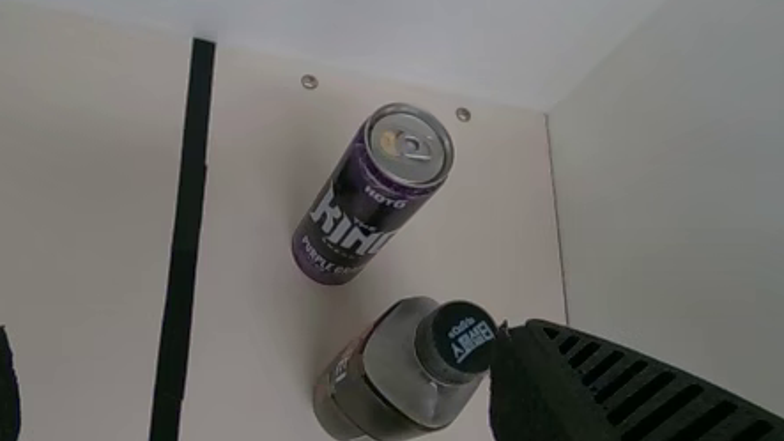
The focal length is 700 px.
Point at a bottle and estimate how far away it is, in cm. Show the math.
Pixel: (384, 388)
Edges: (367, 331), (454, 419)
Span in pixels = √((454 - 367)² + (419 - 331)²) = 124 px
Actual span ≈ 6.6 cm
Distance from the camera = focal length · actual span / span in pixels = 700 · 6.6 / 124 = 37.3 cm
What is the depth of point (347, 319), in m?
0.514
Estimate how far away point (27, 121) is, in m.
0.496
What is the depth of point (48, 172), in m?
0.488
